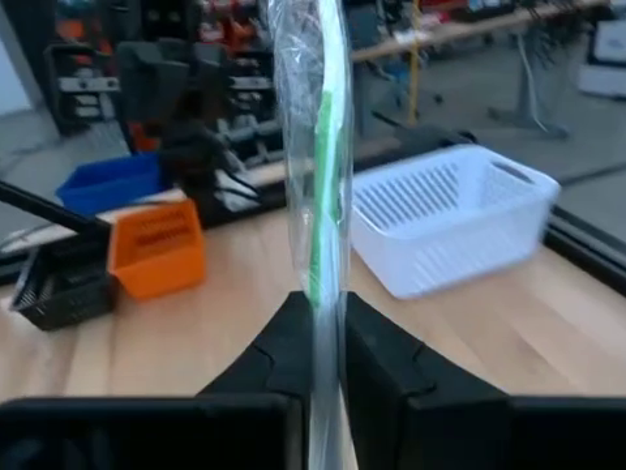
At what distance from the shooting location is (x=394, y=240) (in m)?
0.397

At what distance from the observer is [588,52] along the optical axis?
3.178 metres

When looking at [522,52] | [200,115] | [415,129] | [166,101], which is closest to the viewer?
[166,101]

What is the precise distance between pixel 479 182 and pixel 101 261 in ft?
1.709

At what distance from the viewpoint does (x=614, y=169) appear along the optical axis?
234.1 centimetres

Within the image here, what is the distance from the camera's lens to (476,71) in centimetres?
424.0

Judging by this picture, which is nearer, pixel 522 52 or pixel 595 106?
pixel 522 52

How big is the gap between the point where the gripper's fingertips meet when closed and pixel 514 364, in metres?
0.315

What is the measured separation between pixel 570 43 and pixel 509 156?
3.269 feet

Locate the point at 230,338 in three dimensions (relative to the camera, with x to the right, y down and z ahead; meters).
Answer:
(-0.086, 0.107, 0.429)

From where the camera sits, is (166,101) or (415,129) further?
(415,129)

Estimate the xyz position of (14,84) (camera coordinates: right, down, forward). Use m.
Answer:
(-3.198, -1.619, 4.230)

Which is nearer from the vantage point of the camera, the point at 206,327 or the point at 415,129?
the point at 206,327

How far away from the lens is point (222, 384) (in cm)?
6.0

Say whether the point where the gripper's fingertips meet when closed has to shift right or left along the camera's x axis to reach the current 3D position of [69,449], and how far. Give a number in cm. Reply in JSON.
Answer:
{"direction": "left", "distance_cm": 2.2}

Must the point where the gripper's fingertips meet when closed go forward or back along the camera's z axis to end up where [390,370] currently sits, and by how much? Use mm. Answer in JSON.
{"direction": "back", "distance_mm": 44}

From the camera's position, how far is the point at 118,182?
203.3 centimetres

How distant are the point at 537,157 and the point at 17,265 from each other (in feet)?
8.728

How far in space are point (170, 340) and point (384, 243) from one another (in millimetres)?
245

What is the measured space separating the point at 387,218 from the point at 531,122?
2735 mm

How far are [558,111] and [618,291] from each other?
3155 mm

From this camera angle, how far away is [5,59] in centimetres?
409.6

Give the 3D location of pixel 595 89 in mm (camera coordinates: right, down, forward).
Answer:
(2042, -1058, 3215)

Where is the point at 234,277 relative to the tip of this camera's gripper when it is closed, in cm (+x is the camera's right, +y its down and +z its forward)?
(-10.1, 3.4, 40.9)

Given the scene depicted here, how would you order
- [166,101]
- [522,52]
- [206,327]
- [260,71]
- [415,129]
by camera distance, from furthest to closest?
[522,52], [415,129], [206,327], [260,71], [166,101]

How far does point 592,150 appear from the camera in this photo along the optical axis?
8.233 ft

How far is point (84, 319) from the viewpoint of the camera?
1.570 ft
